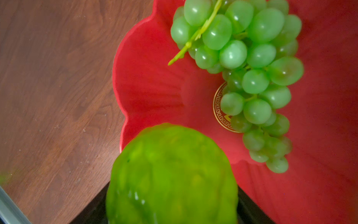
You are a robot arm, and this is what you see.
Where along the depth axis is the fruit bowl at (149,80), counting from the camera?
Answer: Roughly 13.0cm.
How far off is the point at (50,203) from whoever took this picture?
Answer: 20.1cm.
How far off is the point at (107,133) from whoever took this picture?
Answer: Roughly 17.8cm.
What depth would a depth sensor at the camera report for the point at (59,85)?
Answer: Maybe 18.2cm.
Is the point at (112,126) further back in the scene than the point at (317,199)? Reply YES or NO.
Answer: YES
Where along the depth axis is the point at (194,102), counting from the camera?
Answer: 15.7cm, roughly.
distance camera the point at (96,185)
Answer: 18.8cm.
